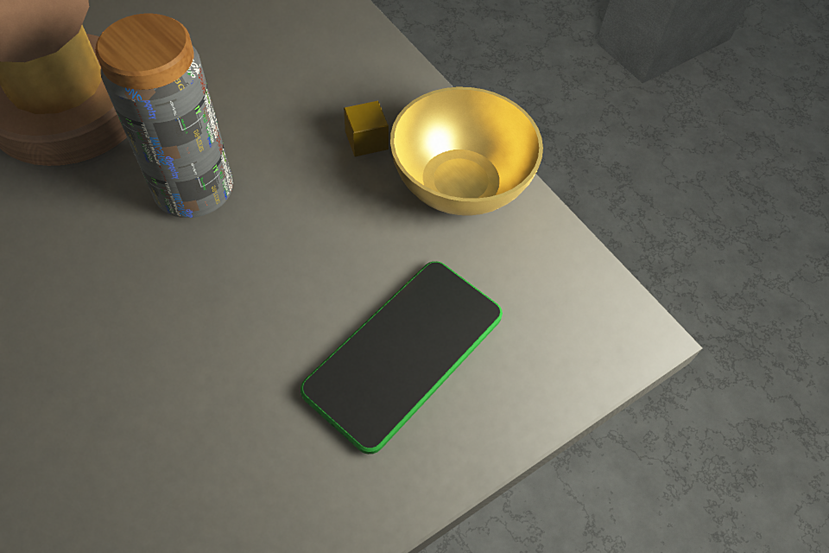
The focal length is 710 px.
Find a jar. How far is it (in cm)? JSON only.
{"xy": [166, 112], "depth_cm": 46.5}
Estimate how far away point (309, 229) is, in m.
0.565
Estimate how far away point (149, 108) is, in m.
0.459
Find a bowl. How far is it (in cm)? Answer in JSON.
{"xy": [465, 149], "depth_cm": 60.8}
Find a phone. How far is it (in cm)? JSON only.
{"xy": [401, 356], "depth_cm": 50.0}
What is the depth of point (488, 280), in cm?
54.6
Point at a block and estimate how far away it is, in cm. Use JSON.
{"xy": [366, 128], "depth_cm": 58.4}
